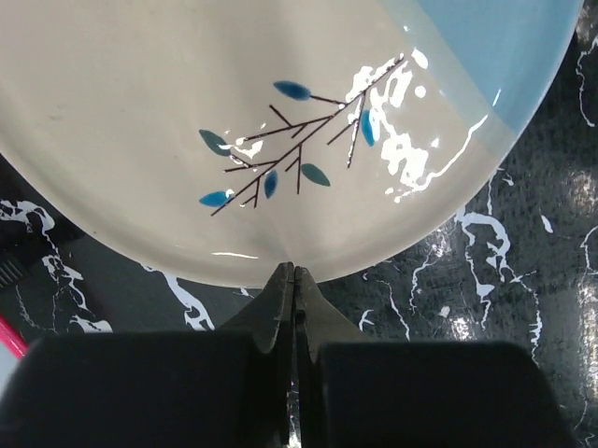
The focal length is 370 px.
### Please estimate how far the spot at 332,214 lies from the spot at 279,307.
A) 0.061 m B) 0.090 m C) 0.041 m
A

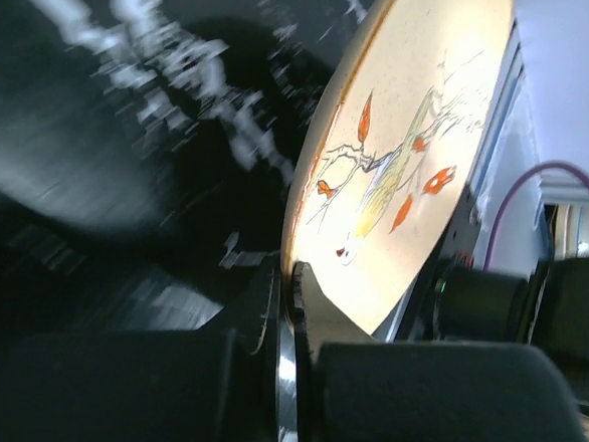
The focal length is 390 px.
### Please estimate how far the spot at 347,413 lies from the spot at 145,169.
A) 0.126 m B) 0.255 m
A

